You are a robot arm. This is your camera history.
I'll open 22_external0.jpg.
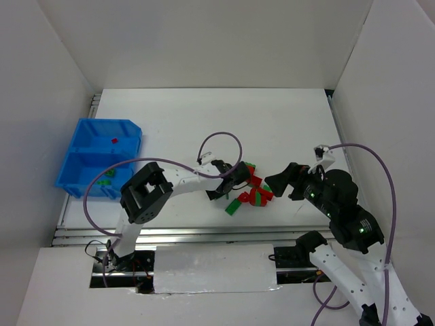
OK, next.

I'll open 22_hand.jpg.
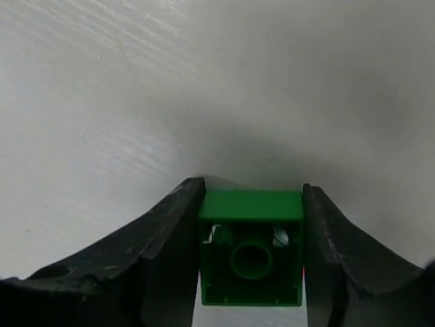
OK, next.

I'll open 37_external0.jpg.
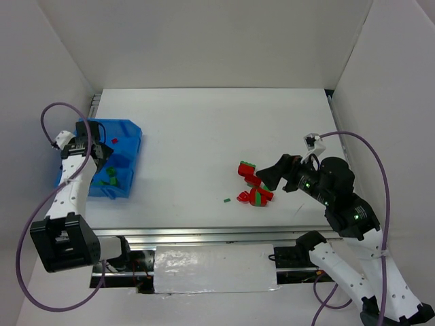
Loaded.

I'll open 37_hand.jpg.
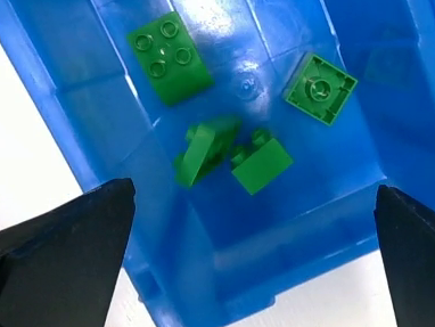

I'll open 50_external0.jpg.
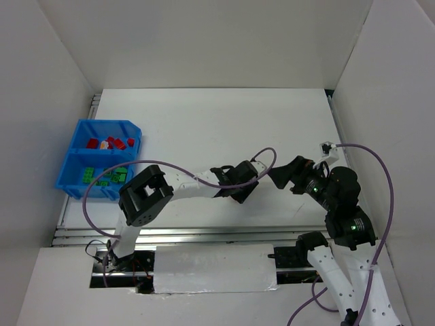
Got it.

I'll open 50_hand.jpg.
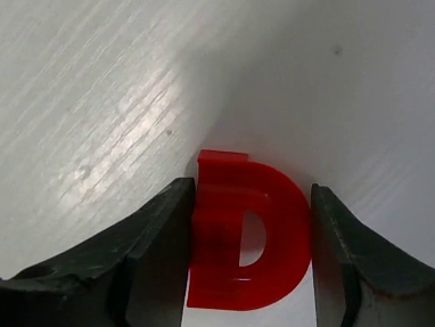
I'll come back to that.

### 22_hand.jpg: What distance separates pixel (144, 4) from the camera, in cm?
13.3 centimetres

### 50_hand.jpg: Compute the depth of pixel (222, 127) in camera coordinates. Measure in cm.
14.5 centimetres

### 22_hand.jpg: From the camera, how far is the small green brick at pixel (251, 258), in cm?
13.3 centimetres

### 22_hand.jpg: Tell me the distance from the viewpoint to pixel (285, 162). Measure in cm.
14.8 centimetres

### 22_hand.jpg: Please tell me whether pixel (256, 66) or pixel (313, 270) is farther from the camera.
pixel (256, 66)

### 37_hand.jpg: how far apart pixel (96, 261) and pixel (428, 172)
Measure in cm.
16.1 centimetres

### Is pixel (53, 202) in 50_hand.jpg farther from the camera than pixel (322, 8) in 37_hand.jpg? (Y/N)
N

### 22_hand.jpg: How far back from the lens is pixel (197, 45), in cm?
13.6 centimetres

